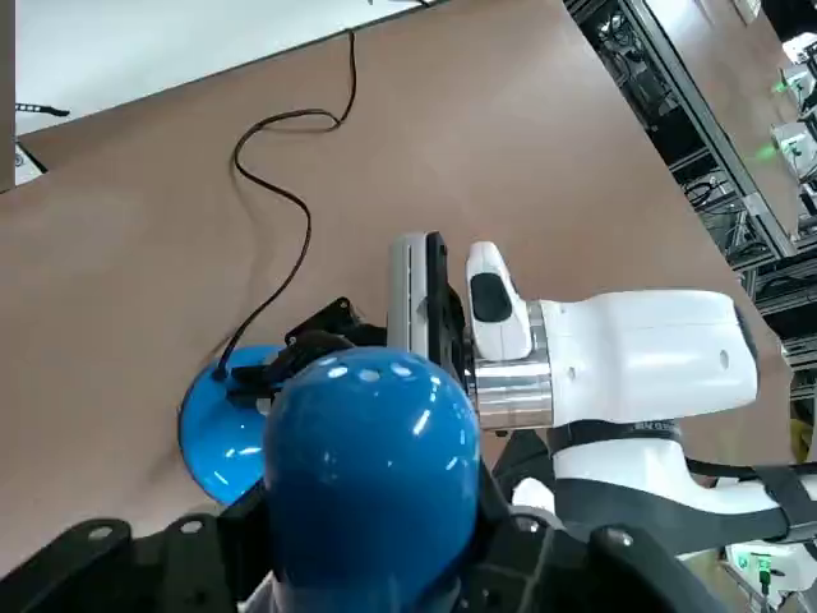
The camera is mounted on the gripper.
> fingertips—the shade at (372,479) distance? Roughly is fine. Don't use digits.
Fifty millimetres.
